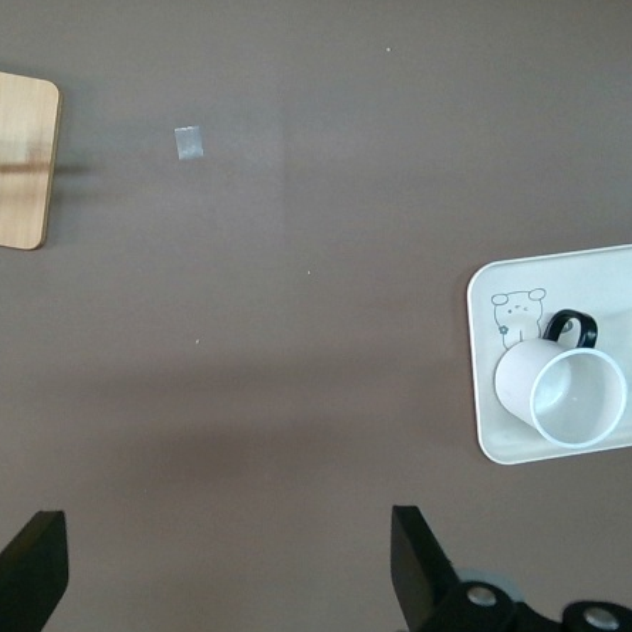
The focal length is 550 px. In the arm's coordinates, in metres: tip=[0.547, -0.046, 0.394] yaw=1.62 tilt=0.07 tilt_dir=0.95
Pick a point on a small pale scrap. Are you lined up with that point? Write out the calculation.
Small pale scrap: at (188, 137)
Where the gripper would land: (236, 324)
Offset right in the picture ≈ -0.041 m
Offset up in the picture ≈ 0.184 m
Picture right, in the arm's axes = (cos(yaw), sin(yaw)) = (cos(1.62), sin(1.62)) = (-0.049, 0.999)
Picture up, in the arm's axes = (-sin(yaw), cos(yaw)) = (-0.999, -0.049)
Move = offset right · picture right + offset up · picture up = -0.041 · (-0.049, 0.999) + 0.184 · (-0.999, -0.049) = (-0.182, -0.050) m
Target = tip + move = (0.547, -0.046) + (-0.182, -0.050) = (0.365, -0.096) m
Length of the move = √((-0.182)² + (-0.050)²) = 0.189 m
Lined up (within 0.02 m)? 0.189 ≥ 0.02, so no
